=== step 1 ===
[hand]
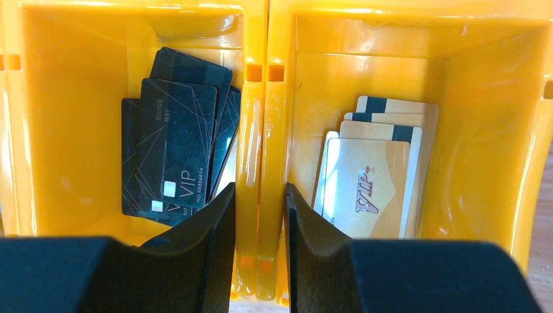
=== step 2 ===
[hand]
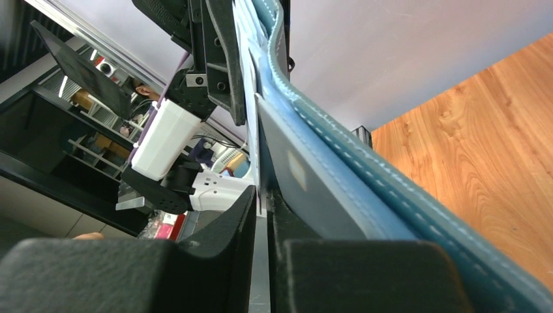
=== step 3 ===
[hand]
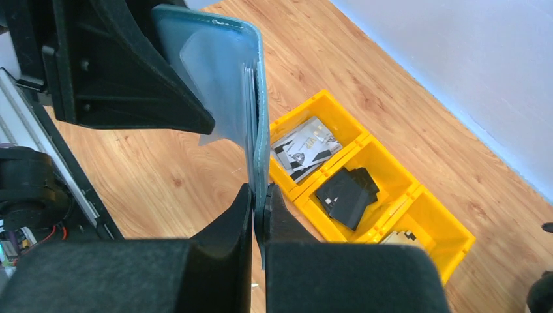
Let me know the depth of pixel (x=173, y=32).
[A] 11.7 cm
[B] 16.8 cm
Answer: B
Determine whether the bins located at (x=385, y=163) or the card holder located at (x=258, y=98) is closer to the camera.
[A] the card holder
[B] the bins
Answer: A
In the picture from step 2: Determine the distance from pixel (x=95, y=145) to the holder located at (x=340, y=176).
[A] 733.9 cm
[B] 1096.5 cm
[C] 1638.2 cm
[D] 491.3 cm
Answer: D
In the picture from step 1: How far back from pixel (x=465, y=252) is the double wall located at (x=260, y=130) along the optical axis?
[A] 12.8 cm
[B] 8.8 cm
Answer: B
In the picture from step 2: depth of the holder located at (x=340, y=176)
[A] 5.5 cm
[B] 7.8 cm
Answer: B
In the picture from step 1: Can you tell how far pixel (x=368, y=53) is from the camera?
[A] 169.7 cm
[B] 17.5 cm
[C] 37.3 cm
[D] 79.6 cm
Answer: B
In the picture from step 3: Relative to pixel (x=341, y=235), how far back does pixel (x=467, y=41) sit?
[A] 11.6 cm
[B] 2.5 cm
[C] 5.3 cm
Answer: A
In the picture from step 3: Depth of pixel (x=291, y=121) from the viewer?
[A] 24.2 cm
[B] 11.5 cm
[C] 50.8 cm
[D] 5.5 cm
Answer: C
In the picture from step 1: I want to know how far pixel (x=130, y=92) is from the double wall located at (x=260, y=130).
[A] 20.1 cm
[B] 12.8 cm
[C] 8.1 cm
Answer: B
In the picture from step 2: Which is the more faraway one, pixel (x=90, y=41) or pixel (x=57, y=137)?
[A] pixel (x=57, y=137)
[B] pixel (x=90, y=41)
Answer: A
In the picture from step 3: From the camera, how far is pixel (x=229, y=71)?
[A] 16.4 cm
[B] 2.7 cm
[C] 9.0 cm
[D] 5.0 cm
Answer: A
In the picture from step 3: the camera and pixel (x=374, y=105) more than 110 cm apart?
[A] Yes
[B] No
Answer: B
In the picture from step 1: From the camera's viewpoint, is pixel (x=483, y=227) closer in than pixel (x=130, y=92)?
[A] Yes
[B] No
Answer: A
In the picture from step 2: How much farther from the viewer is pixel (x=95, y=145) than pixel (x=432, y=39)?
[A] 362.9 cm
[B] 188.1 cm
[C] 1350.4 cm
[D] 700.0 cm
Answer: A
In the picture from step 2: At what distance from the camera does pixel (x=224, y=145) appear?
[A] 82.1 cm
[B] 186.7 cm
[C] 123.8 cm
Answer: A
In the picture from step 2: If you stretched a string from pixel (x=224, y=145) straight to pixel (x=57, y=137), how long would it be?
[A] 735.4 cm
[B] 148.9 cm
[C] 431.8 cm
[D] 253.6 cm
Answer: C
